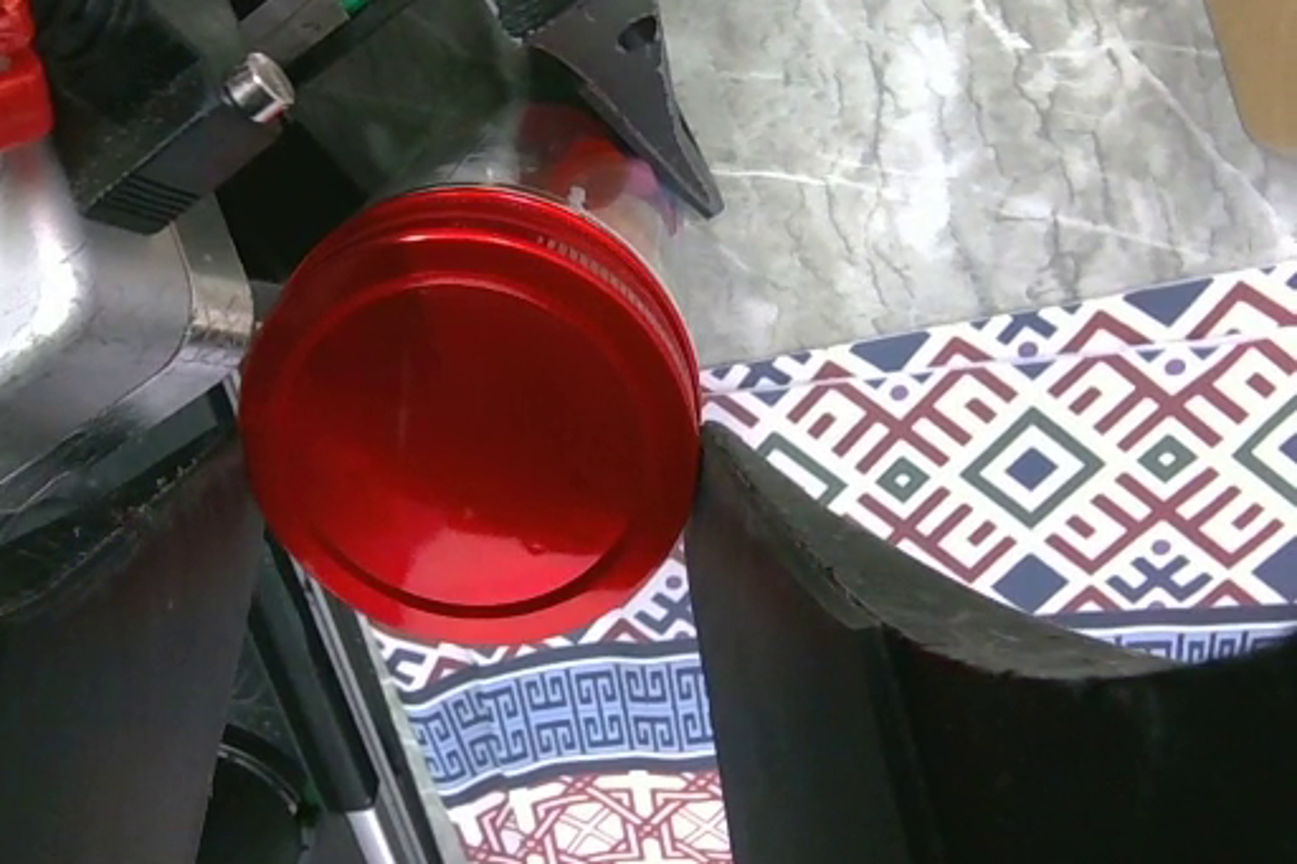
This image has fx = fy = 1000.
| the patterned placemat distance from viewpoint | 9.7 inches |
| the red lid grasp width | 2.4 inches |
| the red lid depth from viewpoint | 5.2 inches |
